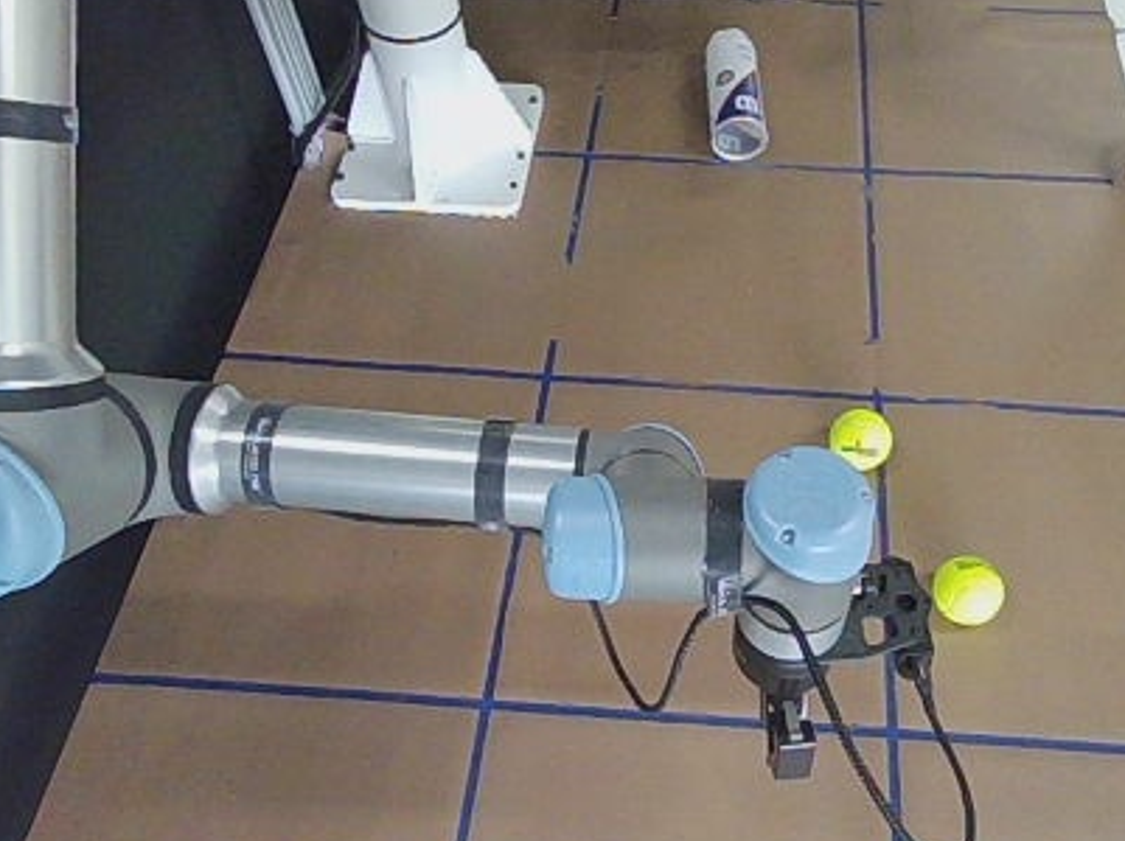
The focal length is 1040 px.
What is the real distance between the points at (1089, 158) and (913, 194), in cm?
26.9
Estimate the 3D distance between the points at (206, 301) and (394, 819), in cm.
80.4
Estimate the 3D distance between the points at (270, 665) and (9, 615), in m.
0.27
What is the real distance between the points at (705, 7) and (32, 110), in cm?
128.8
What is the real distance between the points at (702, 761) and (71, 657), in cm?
73.0
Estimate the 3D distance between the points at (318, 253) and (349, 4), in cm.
31.5
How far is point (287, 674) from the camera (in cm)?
103.8
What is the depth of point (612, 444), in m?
0.73
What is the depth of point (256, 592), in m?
1.09
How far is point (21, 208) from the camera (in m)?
0.57
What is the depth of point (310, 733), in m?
1.00
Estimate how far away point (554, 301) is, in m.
1.32
